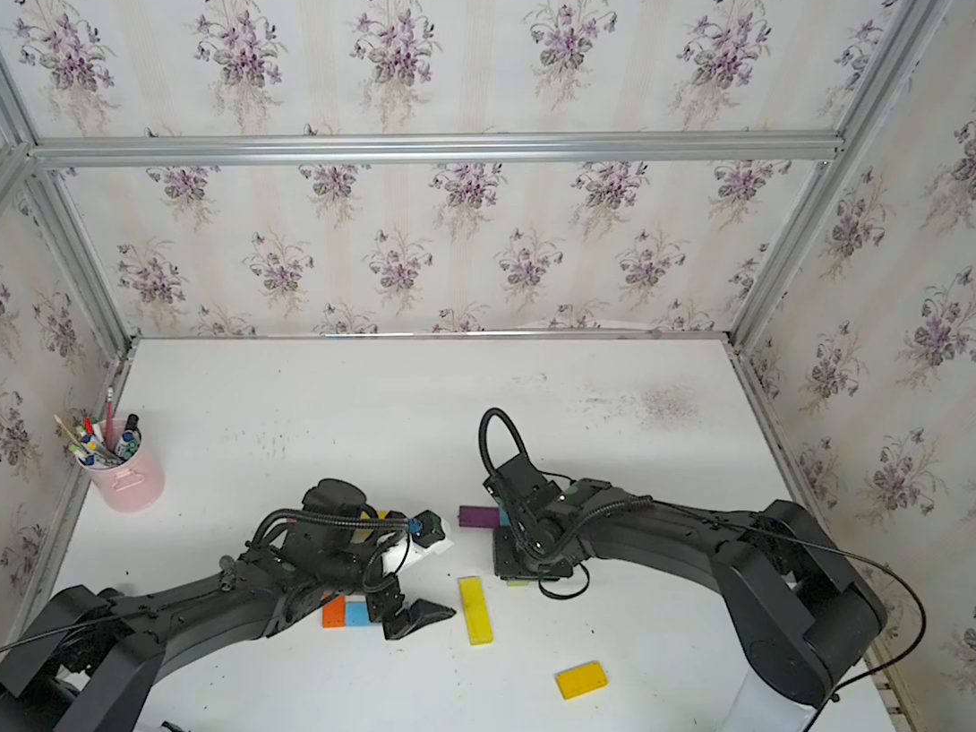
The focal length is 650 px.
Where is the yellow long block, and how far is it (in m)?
(479, 622), 0.884 m
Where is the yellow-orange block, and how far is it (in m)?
(581, 680), 0.839 m
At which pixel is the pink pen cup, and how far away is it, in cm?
(134, 485), 94.8 cm
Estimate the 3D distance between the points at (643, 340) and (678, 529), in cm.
77.3
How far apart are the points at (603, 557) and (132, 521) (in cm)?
70.0
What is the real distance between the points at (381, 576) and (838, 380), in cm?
79.7
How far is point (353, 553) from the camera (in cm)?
74.7
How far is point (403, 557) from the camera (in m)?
0.693
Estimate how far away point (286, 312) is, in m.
1.237
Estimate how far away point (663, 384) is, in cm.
117.6
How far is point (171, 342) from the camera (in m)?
1.255
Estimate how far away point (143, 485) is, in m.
0.949
